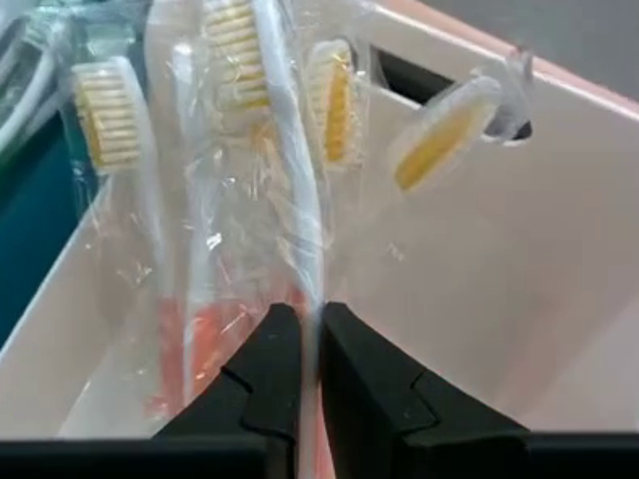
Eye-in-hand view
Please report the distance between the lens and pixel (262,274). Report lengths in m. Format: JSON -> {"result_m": 0.117}
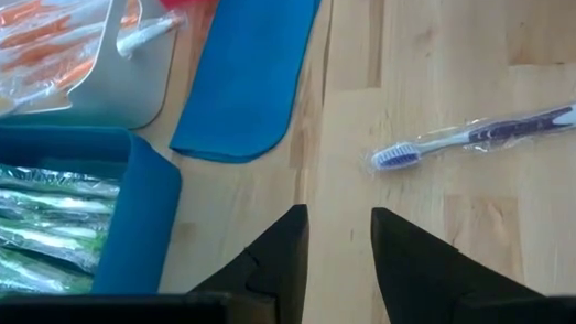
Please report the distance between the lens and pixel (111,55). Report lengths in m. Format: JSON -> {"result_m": 0.271}
